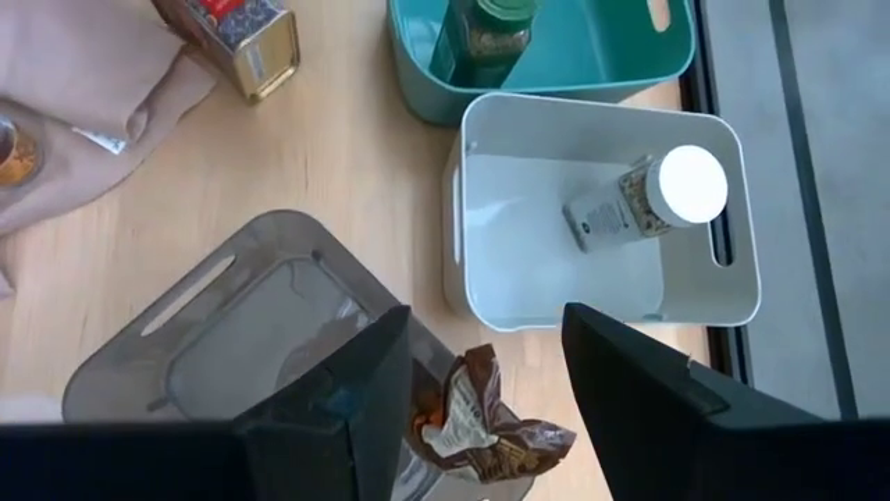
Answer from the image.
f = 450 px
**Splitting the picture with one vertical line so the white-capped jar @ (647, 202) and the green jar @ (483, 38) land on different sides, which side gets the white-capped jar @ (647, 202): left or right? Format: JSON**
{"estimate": "right"}

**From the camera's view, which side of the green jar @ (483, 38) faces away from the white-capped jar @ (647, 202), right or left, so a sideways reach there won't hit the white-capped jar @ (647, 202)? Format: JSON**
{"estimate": "left"}

